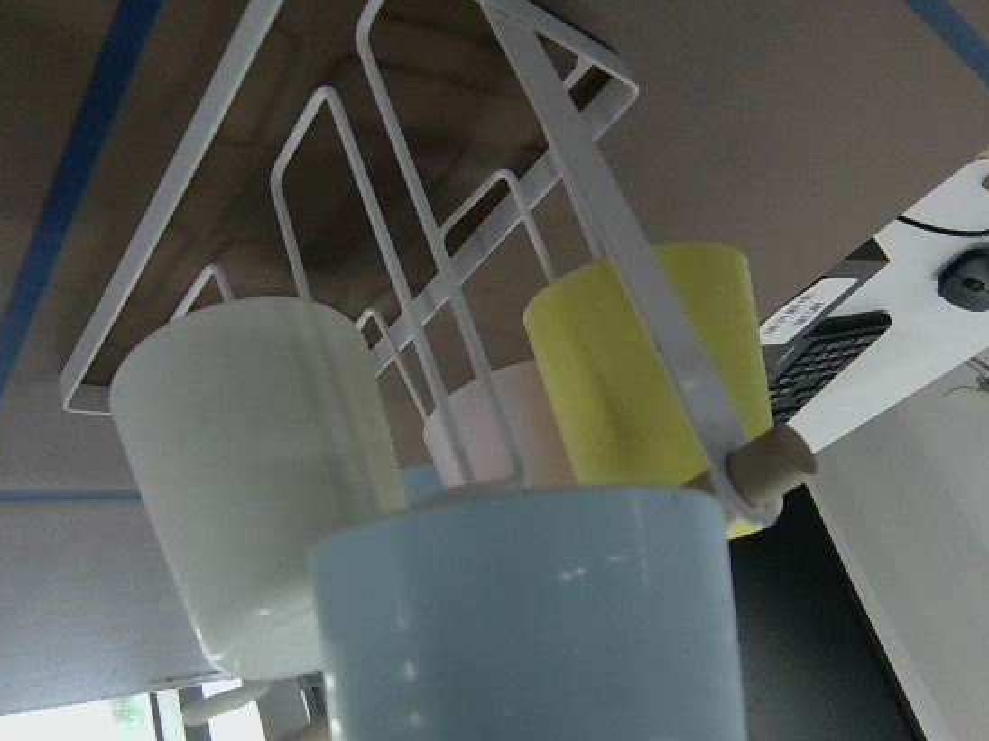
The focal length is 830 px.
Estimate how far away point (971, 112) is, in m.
0.40
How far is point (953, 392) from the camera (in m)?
1.74
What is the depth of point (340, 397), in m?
0.22
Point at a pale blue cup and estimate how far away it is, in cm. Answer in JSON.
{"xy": [535, 675], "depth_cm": 11.7}
